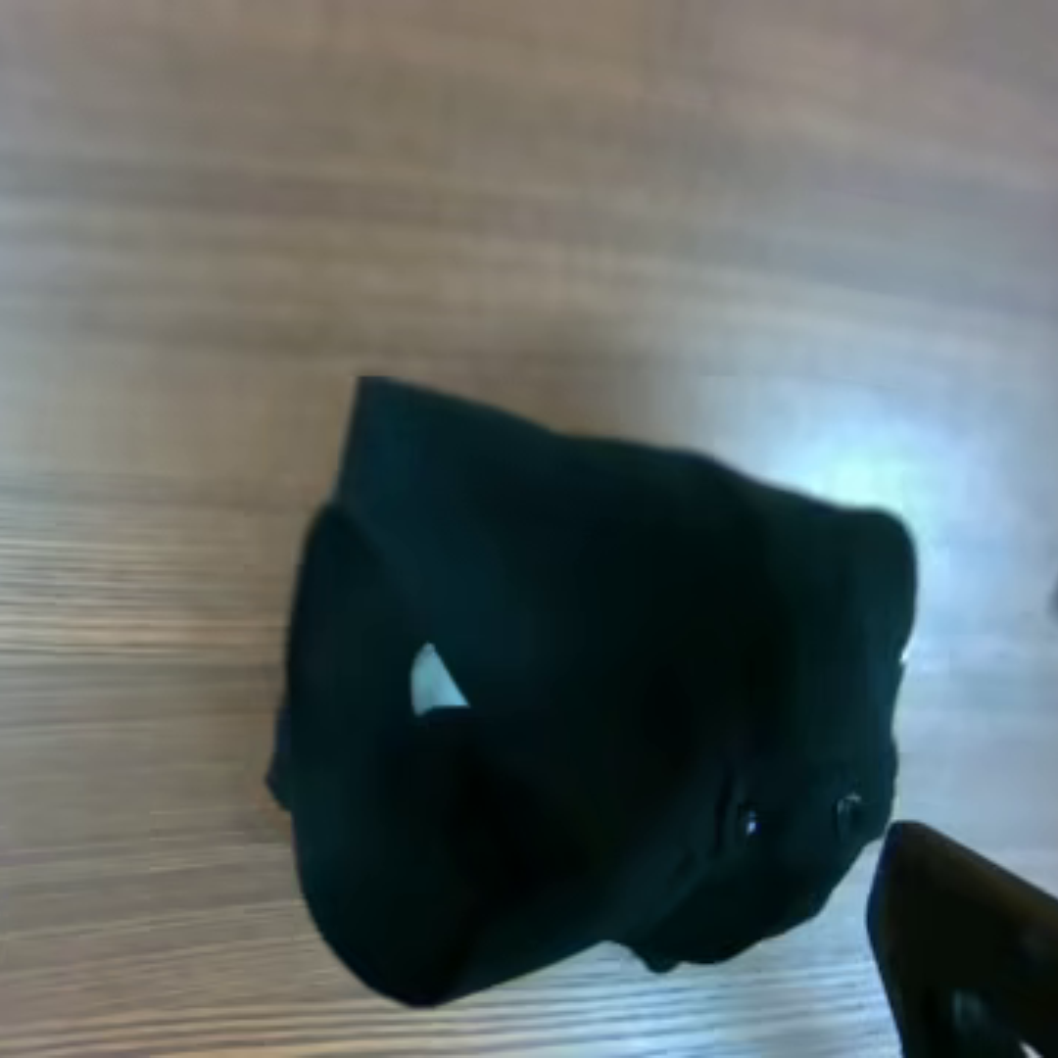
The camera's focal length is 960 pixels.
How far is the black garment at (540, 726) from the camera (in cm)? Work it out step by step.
Real size ≈ 20.1 cm
Edge pixels: (289, 665), (888, 811)
Size in the image = √((888 − 289)² + (811 − 665)²) = 617 px
Depth = focal length × real size ÷ size in the image = 960 × 20.1 ÷ 617 = 31.3 cm
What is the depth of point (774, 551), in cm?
29.6
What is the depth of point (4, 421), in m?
0.288
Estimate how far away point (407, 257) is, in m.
0.321
